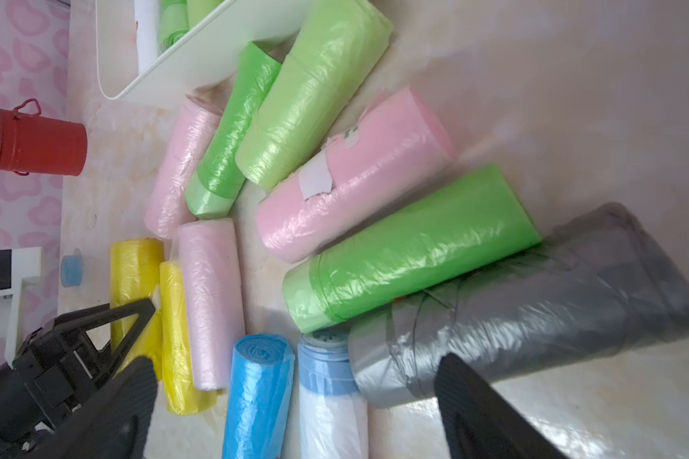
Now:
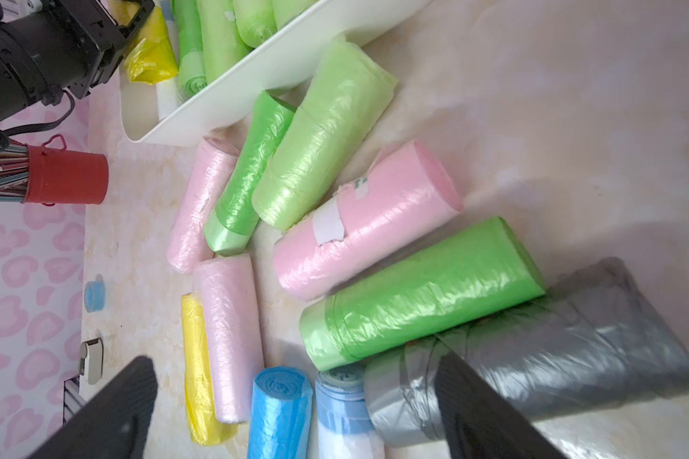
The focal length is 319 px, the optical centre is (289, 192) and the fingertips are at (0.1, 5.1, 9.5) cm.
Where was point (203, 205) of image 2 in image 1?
[184, 167]
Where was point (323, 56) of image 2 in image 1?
out of view
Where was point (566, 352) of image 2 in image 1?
[563, 298]
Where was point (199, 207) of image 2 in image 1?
[180, 169]
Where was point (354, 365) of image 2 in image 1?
[339, 327]
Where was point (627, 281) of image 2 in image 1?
[631, 221]
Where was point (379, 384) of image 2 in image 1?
[364, 342]
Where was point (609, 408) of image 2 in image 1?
[605, 355]
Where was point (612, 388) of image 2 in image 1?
[610, 333]
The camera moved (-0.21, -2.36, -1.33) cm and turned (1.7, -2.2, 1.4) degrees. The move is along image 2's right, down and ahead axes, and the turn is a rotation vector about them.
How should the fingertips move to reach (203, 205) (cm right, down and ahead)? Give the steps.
In image 1: (184, 167)
Lens distortion: small, but non-square pixels can throw off triangulation
Depth by eye ~ 32.3 cm
Right of the camera = (x - centre x) * depth / focal length = (203 - 289) * 32.3 / 319 = -8.7 cm
Down from the camera = (y - centre y) * depth / focal length = (205 - 192) * 32.3 / 319 = 1.3 cm
From the fingertips = (right, down, depth) - fingertips = (-8.7, 1.3, 32.3) - (0.1, 5.1, 9.5) = (-8.8, -3.8, 22.8) cm
Would closing now pinch that exact spot? no
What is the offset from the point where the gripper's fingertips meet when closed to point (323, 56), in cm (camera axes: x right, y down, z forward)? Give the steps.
In image 1: out of view, so can't triangulate
Depth by eye ~ 22.0 cm
Right of the camera ~ 2.4 cm
Down from the camera ~ -8.8 cm
From the fingertips = (right, down, depth) - fingertips = (2.4, -8.8, 22.0) - (0.1, 5.1, 9.5) = (2.3, -13.9, 12.5) cm
Would closing now pinch that exact spot? no
